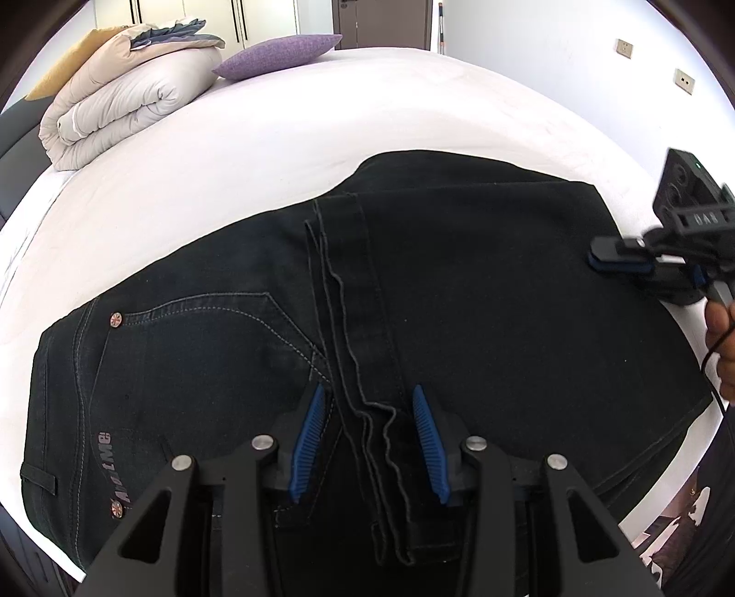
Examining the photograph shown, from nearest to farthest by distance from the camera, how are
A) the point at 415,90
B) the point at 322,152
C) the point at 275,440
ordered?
the point at 275,440, the point at 322,152, the point at 415,90

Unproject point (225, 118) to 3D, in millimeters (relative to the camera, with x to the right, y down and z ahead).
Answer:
(-244, -337, 347)

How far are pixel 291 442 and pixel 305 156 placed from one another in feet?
0.819

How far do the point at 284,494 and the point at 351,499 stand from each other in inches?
2.38

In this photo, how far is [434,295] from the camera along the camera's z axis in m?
0.139

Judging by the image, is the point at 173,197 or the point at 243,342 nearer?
the point at 243,342

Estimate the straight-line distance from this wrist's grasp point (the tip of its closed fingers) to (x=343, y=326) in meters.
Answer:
0.032

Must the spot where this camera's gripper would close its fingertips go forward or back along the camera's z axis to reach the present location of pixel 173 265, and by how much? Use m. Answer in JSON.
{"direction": "forward", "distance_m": 0.040}

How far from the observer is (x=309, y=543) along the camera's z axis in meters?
0.101

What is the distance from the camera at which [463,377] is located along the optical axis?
12.3 centimetres

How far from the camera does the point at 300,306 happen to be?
150 millimetres

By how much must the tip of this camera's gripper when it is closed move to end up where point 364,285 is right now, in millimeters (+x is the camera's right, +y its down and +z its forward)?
(-2, -50, 8)

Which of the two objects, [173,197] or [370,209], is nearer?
[370,209]

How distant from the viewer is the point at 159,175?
0.265m

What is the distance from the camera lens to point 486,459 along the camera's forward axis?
0.069 meters

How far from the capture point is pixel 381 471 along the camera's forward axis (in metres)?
0.102

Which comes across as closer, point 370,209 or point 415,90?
point 370,209

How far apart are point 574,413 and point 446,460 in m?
0.093

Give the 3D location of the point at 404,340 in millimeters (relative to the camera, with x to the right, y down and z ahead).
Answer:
(16, 11, 129)

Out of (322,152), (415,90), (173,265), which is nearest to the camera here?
(173,265)

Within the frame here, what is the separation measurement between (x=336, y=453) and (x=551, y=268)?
160 mm

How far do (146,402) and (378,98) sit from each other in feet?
1.480

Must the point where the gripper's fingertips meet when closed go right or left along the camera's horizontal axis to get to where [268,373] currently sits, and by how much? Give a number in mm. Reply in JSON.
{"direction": "left", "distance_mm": 51}

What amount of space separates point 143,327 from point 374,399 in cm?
16.8

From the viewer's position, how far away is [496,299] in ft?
0.454

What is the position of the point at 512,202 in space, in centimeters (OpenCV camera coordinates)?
(9.7, -7.7, 16.1)

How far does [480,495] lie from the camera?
56mm
